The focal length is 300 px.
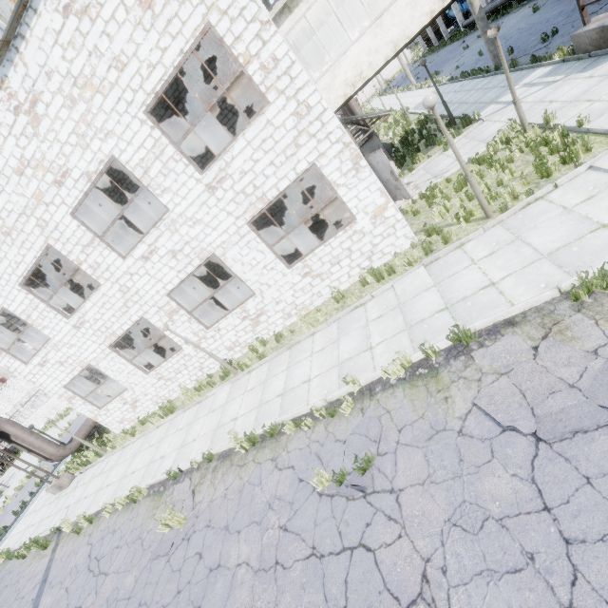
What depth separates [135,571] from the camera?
7664 millimetres

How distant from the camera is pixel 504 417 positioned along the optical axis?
4.37 meters

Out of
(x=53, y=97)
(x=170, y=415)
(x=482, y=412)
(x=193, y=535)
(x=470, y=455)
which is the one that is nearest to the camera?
(x=470, y=455)

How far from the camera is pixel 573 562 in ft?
10.1

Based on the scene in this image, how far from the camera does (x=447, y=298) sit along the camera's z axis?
6.97 meters

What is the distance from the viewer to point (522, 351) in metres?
4.93

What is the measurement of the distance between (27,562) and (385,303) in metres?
18.4

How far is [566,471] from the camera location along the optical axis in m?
3.58

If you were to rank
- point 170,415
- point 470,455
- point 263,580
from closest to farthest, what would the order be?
point 470,455, point 263,580, point 170,415

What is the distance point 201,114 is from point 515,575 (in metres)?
10.8

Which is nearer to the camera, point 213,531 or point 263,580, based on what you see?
point 263,580

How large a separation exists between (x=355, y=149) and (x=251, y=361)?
8191mm

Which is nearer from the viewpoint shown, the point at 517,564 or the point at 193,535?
the point at 517,564

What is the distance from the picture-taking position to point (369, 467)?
529 centimetres

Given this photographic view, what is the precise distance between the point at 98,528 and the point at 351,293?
12120mm

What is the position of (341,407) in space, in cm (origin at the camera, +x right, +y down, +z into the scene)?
(80, 219, 645)

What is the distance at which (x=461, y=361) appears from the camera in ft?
18.3

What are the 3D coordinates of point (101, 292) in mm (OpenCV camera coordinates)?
(-7907, -463, 11852)

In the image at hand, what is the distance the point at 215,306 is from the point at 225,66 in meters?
12.3

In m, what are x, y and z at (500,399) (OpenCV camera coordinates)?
(2.99, 1.45, 4.63)

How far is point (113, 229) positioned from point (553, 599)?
80.6 feet

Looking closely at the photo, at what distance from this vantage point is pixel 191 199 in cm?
957

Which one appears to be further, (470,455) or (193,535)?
(193,535)
